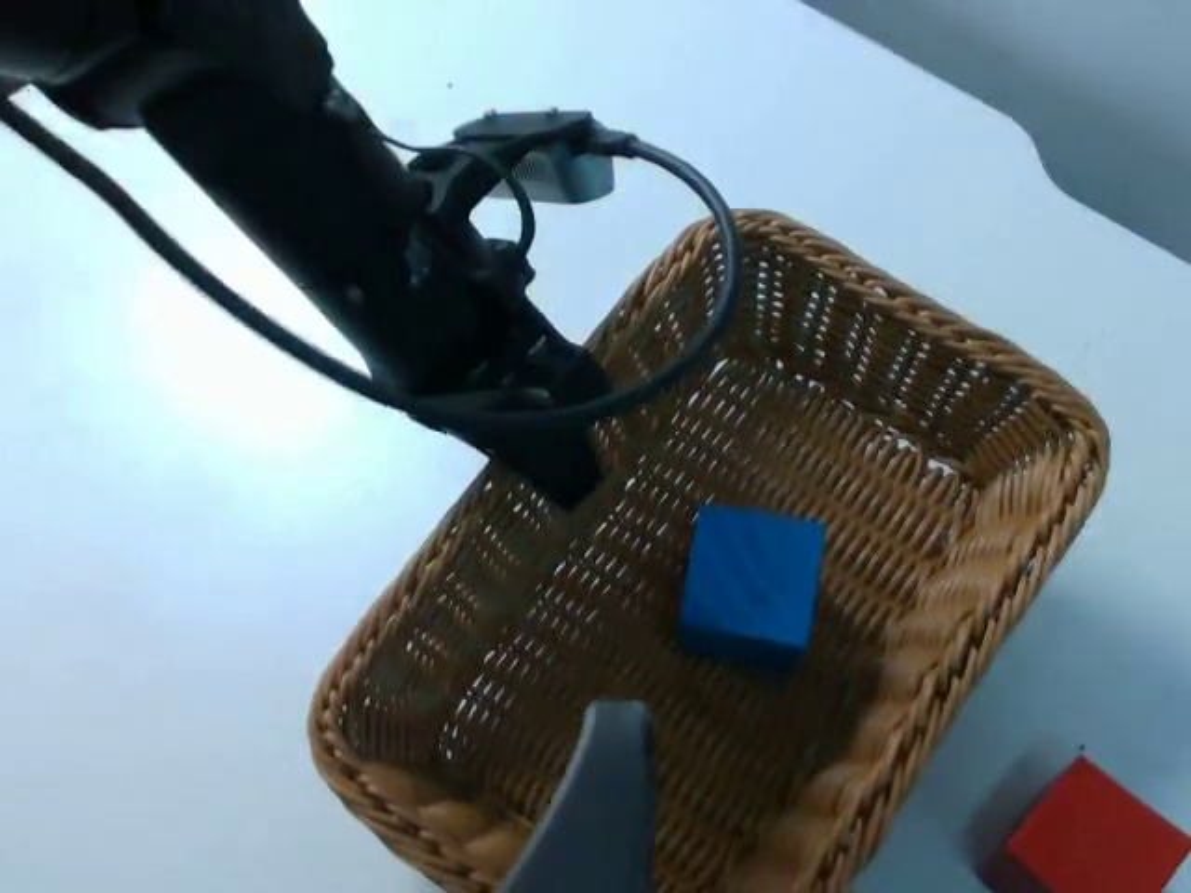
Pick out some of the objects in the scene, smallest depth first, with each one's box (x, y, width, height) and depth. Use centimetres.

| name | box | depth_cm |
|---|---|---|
| red cube | [981, 757, 210, 136] | 41.1 |
| blue cube | [679, 506, 147, 166] | 45.3 |
| brown wicker basket | [311, 212, 798, 681] | 52.4 |

